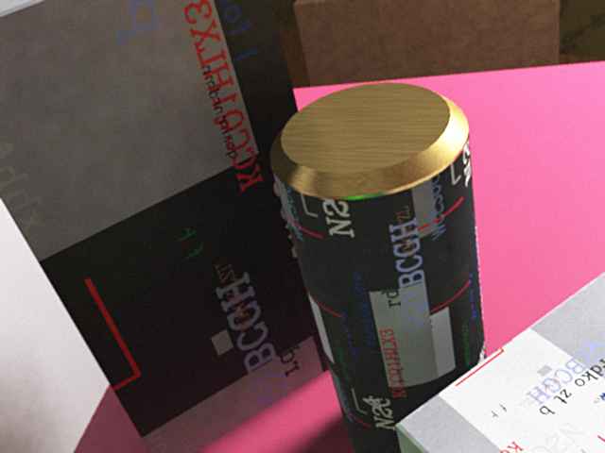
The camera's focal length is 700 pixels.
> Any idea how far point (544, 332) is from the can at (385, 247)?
2.0 inches.
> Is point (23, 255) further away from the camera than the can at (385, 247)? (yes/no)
Yes.
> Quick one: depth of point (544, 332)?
7.4 inches.
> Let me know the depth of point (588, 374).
6.9 inches.
